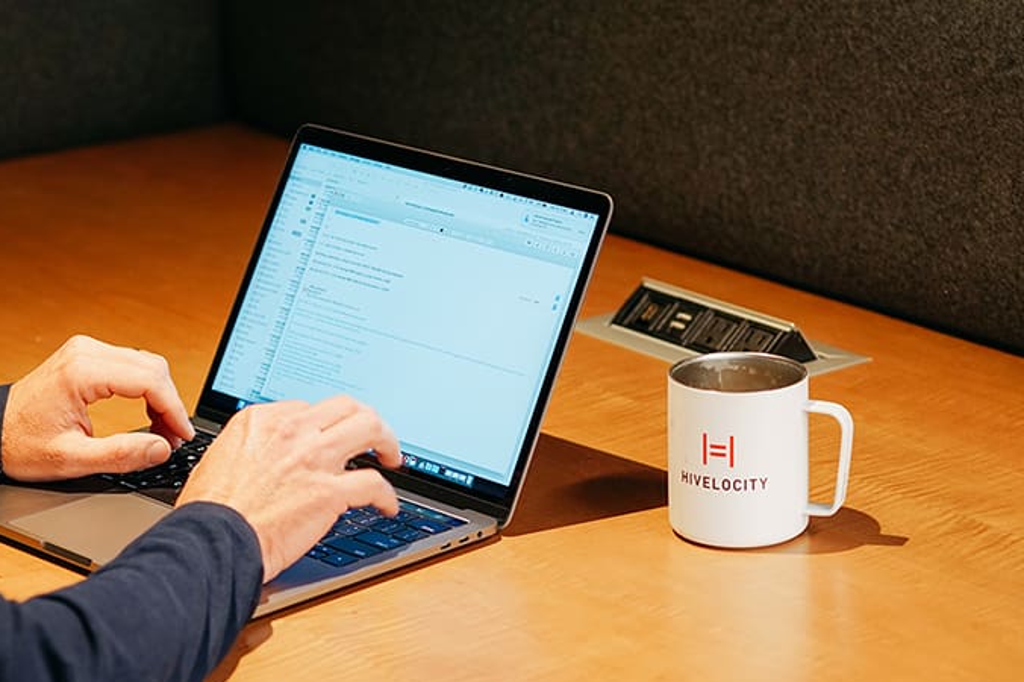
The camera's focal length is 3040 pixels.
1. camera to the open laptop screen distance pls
1.93 m
